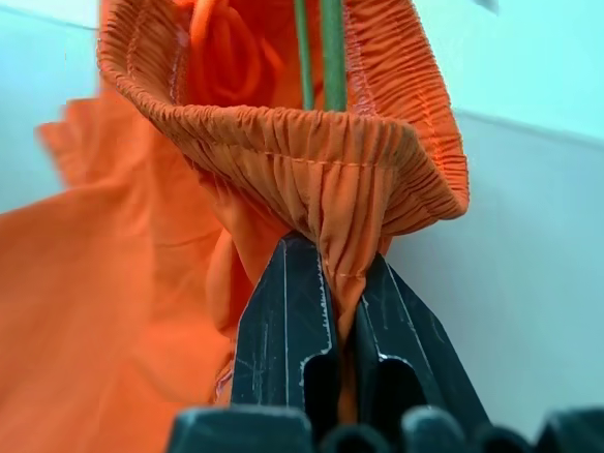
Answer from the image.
Depth reading at the point at [229, 121]?
A) 7 centimeters
B) 10 centimeters
A) 7 centimeters
What's the distance from my viewpoint to the point at [170, 32]?
A) 25 centimeters
B) 12 centimeters
B) 12 centimeters
Which of the point at [382, 263] and the point at [403, 101] is the camera farther from?
A) the point at [403, 101]
B) the point at [382, 263]
A) the point at [403, 101]
Which is the closer of the two, the point at [342, 155] or the point at [391, 39]?
A) the point at [391, 39]
B) the point at [342, 155]
B) the point at [342, 155]
Report the depth value at the point at [171, 315].
A) 9 centimeters
B) 18 centimeters
B) 18 centimeters
For the log: distance between the point at [382, 263] and the point at [403, 101]?
A) 26 centimeters
B) 8 centimeters
C) 18 centimeters
D) 12 centimeters
B) 8 centimeters
